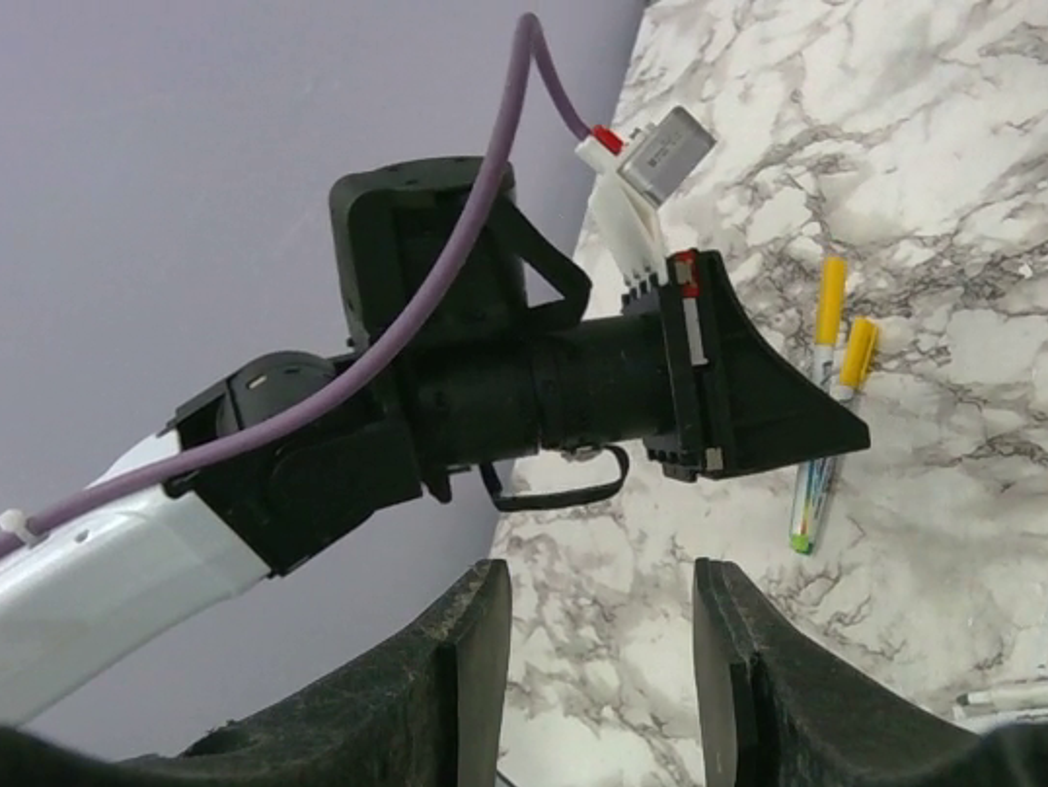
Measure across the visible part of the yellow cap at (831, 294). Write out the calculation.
Physical size: about 5.0 cm
Opposite edges: (825, 343), (836, 258)
Apparent size = sqrt((836 - 825)^2 + (343 - 258)^2) = 86 px
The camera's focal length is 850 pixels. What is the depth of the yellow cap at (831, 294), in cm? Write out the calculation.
Depth = focal length * physical size / apparent size = 850 * 5.0 / 86 = 49.4 cm
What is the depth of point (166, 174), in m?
0.63
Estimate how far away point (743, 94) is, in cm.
65.1
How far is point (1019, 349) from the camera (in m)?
0.42
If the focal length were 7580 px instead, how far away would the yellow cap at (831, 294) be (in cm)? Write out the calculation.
Depth = focal length * physical size / apparent size = 7580 * 5.0 / 86 = 440.7 cm
